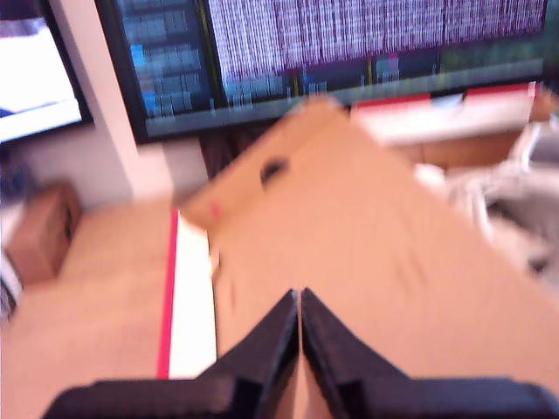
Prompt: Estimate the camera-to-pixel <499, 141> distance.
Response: Roughly 45.0 cm from the viewpoint.

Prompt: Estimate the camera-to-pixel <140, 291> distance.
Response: Roughly 37.8 cm from the viewpoint.

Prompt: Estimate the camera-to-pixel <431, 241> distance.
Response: Roughly 22.1 cm from the viewpoint.

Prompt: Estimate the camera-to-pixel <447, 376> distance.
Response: Roughly 17.0 cm from the viewpoint.

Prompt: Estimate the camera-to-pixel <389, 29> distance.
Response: Roughly 39.8 cm from the viewpoint.

